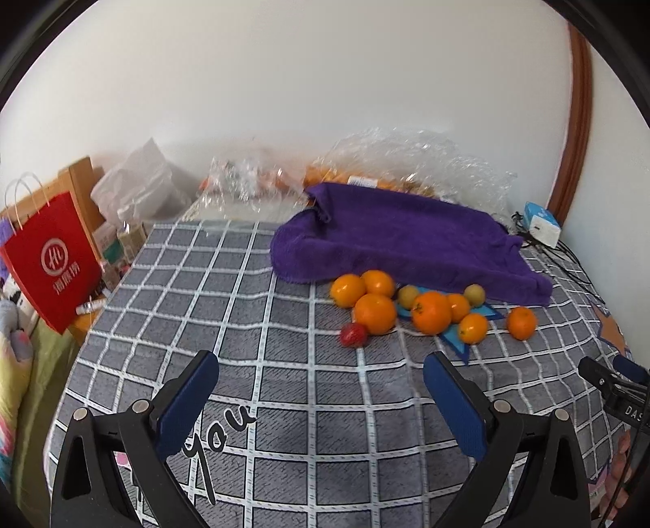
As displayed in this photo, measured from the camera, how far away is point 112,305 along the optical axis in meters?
0.216

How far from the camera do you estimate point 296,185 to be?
1.237ft

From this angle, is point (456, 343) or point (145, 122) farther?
point (145, 122)

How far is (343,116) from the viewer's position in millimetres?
453

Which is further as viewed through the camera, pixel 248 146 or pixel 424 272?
pixel 248 146

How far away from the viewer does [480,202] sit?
1.525ft

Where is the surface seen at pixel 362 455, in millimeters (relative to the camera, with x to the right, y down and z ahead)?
(29, 120, 140)

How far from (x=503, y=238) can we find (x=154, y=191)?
67.2 cm

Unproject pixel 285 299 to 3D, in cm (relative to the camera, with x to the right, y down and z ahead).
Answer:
(-3.5, 1.8, 24.9)

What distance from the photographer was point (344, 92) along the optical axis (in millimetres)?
416

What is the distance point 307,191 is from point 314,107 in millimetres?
231

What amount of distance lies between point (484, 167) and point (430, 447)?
0.534 meters

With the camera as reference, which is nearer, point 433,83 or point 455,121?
point 433,83

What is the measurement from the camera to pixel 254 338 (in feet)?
0.695

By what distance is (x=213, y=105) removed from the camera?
1.415 feet

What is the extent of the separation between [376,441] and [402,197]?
383 millimetres

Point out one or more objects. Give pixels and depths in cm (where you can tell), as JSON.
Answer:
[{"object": "red paper bag", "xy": [53, 260]}, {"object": "small red fruit", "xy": [353, 334], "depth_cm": 20.4}, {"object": "purple towel", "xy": [406, 239], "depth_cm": 34.4}, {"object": "grey checked cloth", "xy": [259, 308], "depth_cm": 23.6}]

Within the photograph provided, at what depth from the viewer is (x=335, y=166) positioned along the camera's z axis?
459 millimetres
